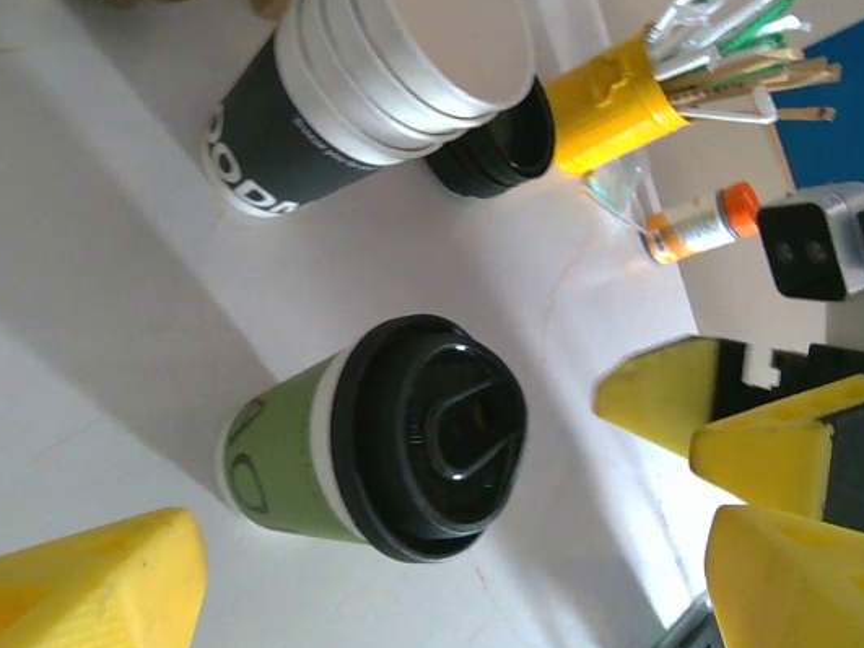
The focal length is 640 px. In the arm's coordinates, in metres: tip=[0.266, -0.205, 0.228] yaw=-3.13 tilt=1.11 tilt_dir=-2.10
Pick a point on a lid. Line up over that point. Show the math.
Lid: at (430, 407)
Spot straight below the gripper: (34, 572)
Gap right in the image ≈ 0.076 m
Gap up in the image ≈ 0.050 m
Image right, in the arm's axes = (cos(yaw), sin(yaw)) = (cos(-3.13), sin(-3.13)) = (-1.000, -0.012)
Image up, in the arm's axes = (-sin(yaw), cos(yaw)) = (0.012, -1.000)
Move = gap right × image right + gap up × image up = 0.076 × (-1.000, -0.012) + 0.050 × (0.012, -1.000) = (-0.075, -0.051) m
Target = tip + move = (0.266, -0.205) + (-0.075, -0.051) = (0.191, -0.256) m
Distance to move = √((-0.075)² + (-0.051)²) = 0.091 m
Lined up before the move (within 0.02 m)? 0.091 ≥ 0.02, so no
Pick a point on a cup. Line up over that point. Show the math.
Cup: at (386, 448)
Spot straight below the gripper: (34, 572)
Gap right in the image ≈ 0.059 m
Gap up in the image ≈ 0.034 m
Image right, in the arm's axes = (cos(yaw), sin(yaw)) = (cos(-3.13), sin(-3.13)) = (-1.000, -0.012)
Image up, in the arm's axes = (-sin(yaw), cos(yaw)) = (0.012, -1.000)
Move = gap right × image right + gap up × image up = 0.059 × (-1.000, -0.012) + 0.034 × (0.012, -1.000) = (-0.059, -0.035) m
Target = tip + move = (0.266, -0.205) + (-0.059, -0.035) = (0.207, -0.240) m
Distance to move = √((-0.059)² + (-0.035)²) = 0.069 m
Lined up before the move (within 0.02 m)? 0.069 ≥ 0.02, so no
